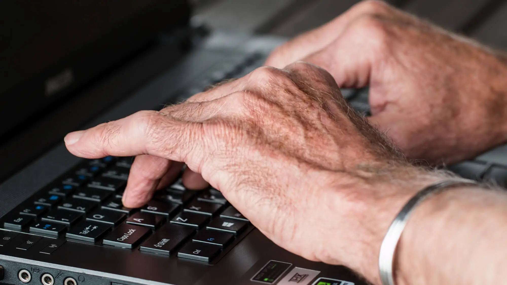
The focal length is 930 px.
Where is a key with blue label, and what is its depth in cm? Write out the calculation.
Location: (213, 238)
Edge pixels: (194, 236), (232, 239)
Apparent size = √((232 − 194)² + (239 − 236)²) = 38 px
True size ≈ 1.5 cm
Distance = focal length × true size / apparent size = 930 × 1.5 / 38 = 36.7 cm
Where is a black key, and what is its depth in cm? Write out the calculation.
Location: (166, 239)
Edge pixels: (140, 250), (193, 229)
Apparent size = √((193 − 140)² + (250 − 229)²) = 57 px
True size ≈ 2.2 cm
Distance = focal length × true size / apparent size = 930 × 2.2 / 57 = 35.9 cm
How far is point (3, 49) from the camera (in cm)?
42.7
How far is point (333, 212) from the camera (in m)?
0.335
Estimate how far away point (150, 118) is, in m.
0.364
